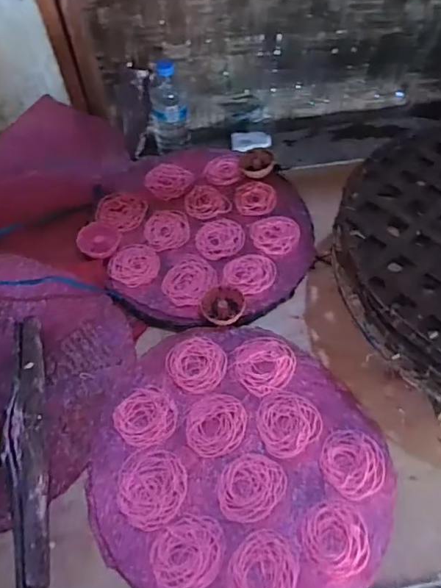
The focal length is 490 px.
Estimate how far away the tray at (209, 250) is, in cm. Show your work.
Edge pixels: (76, 239), (315, 239)
True size: about 37.5 cm
Size in the image = 315 - 76 = 239 px
Depth = focal length * true size / size in the image = 490 * 37.5 / 239 = 76.9 cm
